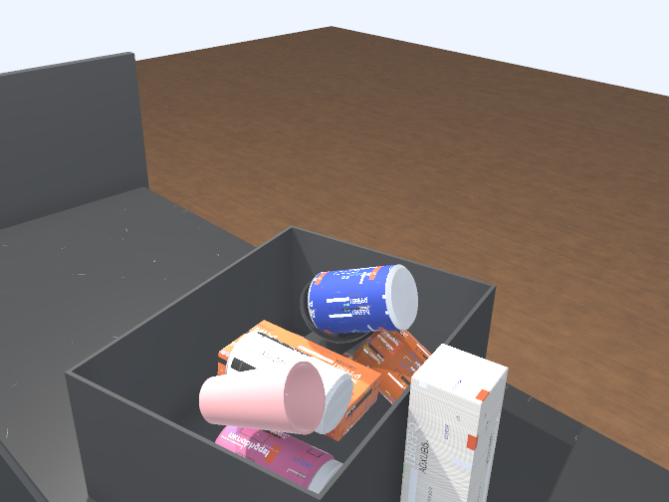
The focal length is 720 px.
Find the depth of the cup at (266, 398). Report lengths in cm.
65.3
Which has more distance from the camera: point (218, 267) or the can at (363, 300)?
point (218, 267)
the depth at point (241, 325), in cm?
95.9
